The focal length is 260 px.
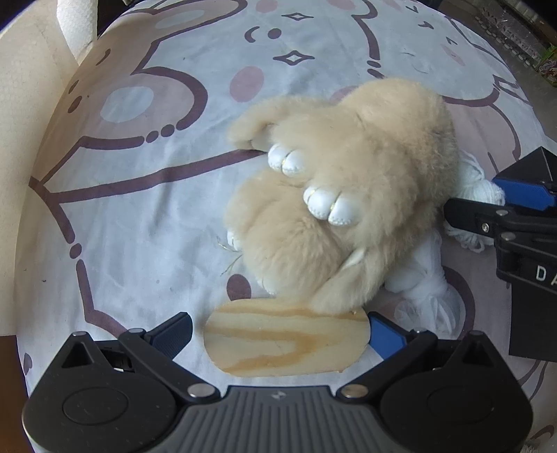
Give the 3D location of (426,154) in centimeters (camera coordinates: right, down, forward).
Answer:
(7.2, -4.8, 10.4)

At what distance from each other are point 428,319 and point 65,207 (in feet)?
0.95

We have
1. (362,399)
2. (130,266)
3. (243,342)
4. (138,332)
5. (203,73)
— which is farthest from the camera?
(203,73)

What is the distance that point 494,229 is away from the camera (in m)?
0.10

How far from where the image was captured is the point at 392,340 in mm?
105

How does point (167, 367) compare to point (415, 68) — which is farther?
point (415, 68)

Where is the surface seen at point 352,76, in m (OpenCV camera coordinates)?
(0.069, -0.164, 0.193)

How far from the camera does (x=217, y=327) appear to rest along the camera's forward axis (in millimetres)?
135

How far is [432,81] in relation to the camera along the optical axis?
20.0 cm

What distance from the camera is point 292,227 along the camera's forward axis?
11.5 cm

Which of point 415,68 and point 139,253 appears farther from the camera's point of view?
point 415,68

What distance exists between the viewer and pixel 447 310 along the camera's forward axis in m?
0.12

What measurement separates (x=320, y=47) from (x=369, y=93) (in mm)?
155

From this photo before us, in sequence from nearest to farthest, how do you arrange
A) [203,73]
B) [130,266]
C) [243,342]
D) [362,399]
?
1. [362,399]
2. [243,342]
3. [130,266]
4. [203,73]

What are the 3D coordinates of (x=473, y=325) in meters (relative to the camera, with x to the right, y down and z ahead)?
(0.156, 0.057, 0.159)

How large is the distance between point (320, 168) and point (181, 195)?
0.11 metres

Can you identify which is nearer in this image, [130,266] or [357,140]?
[357,140]

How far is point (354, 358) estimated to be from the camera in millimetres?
134

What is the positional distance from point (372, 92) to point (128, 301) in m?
0.20

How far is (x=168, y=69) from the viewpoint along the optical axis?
0.634 ft

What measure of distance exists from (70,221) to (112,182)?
54mm

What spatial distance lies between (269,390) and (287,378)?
0.332ft

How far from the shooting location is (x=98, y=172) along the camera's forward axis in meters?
0.18
